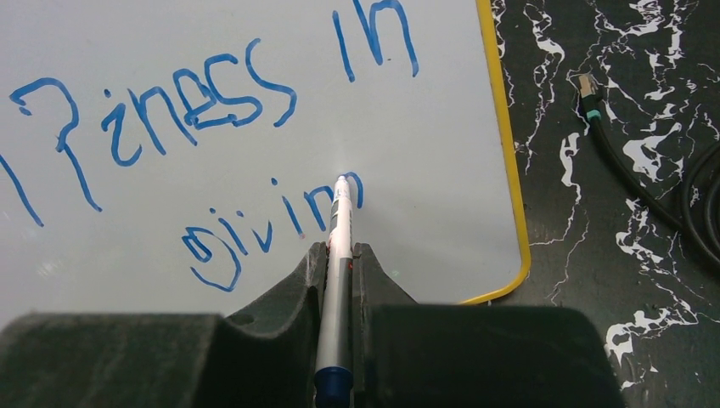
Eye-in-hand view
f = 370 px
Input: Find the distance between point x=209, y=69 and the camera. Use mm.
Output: I'd estimate 171mm.
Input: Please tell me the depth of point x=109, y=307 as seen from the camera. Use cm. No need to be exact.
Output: The depth is 24cm.
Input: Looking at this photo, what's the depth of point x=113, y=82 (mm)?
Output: Depth: 172mm.
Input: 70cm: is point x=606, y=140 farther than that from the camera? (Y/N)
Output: N
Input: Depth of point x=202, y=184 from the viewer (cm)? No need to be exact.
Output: I'd say 20cm.
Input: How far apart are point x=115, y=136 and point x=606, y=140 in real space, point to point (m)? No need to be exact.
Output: I get 0.34m.
